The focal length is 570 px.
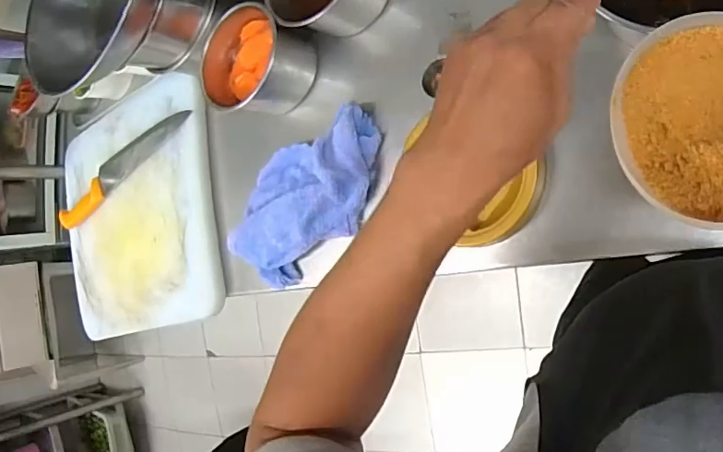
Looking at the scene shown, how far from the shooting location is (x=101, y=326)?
901 millimetres

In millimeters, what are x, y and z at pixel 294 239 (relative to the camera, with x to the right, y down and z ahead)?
(-73, 14, 621)

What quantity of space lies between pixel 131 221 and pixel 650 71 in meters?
0.717

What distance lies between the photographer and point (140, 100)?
80.7 centimetres

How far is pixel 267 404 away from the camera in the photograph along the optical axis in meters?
0.361

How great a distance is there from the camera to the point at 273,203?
0.649m

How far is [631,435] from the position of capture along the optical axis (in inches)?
8.64

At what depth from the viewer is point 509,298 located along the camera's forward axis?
4.485ft

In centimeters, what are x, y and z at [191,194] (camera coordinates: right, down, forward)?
(-22.7, -4.3, 72.9)

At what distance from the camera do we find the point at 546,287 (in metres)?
1.316

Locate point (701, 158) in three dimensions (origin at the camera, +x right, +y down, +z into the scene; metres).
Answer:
(0.226, -0.050, 0.335)

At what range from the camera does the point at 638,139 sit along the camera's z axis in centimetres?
37.1

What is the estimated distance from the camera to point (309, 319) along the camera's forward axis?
0.361 meters
